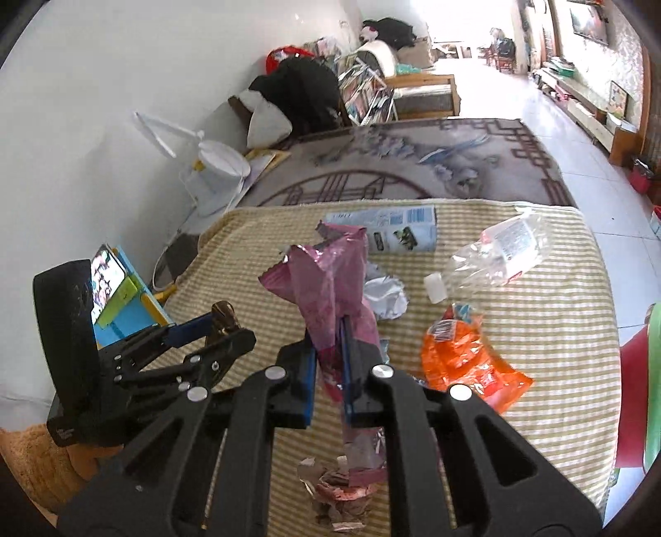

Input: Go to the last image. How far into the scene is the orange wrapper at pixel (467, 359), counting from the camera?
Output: Approximately 17.6 cm
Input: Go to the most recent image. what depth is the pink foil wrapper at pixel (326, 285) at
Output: Approximately 9.1 cm
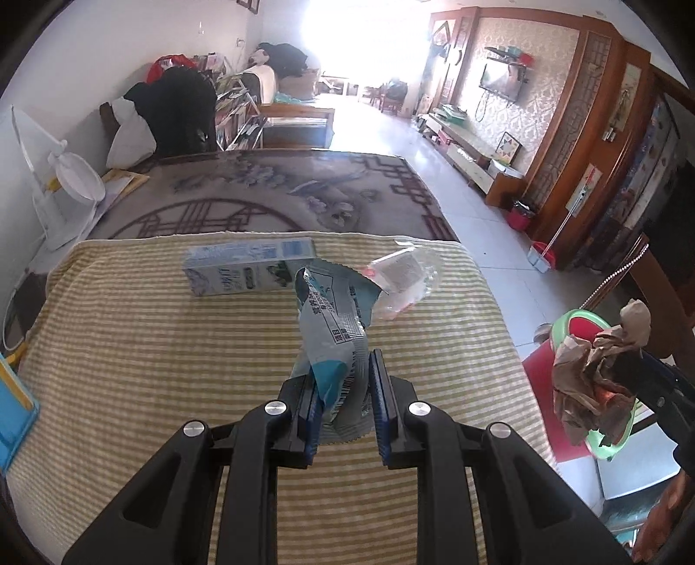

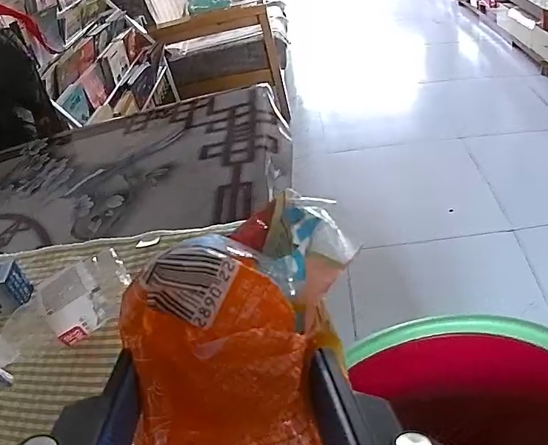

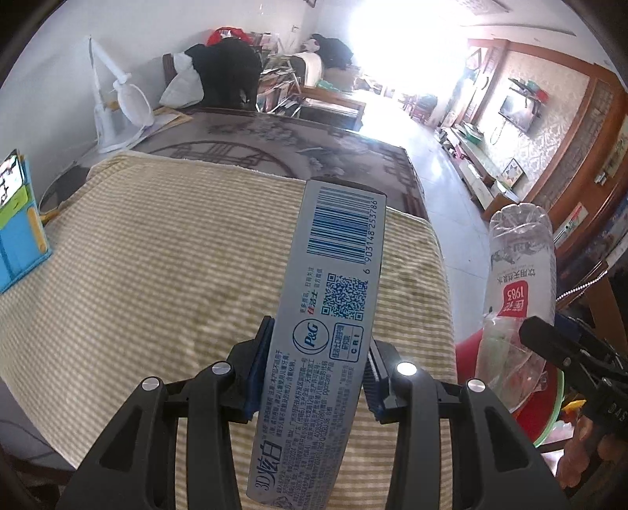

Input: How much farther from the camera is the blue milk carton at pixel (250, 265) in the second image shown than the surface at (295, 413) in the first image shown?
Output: 20.3 cm
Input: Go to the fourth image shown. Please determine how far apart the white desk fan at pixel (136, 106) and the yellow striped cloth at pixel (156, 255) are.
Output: Approximately 49.1 cm
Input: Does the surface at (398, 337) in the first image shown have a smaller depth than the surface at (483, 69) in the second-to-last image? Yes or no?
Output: Yes
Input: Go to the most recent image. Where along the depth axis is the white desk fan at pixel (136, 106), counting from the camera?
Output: Approximately 39.4 cm
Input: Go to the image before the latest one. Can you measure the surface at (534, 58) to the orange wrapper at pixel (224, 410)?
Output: Approximately 284.8 cm
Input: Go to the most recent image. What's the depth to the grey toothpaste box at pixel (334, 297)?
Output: Approximately 9.4 cm
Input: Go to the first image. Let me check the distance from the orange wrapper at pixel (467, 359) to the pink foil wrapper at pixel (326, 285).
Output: Approximately 16.0 cm
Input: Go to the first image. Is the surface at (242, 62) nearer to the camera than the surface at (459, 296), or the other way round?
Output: The surface at (459, 296)
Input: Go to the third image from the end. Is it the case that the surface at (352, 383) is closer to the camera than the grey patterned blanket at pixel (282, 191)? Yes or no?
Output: Yes
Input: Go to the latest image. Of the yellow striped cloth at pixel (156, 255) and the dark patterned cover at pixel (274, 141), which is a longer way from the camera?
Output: The dark patterned cover
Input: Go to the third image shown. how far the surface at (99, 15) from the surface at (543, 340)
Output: Approximately 195.1 cm
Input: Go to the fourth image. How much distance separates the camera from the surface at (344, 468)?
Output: Approximately 17.2 cm
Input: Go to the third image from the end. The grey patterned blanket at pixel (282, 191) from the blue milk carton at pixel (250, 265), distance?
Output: Approximately 23.4 cm
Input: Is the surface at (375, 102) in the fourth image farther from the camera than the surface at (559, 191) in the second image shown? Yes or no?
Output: Yes
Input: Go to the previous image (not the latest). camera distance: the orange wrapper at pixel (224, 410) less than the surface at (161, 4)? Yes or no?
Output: Yes
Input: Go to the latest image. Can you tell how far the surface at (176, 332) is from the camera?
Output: Approximately 22.4 cm
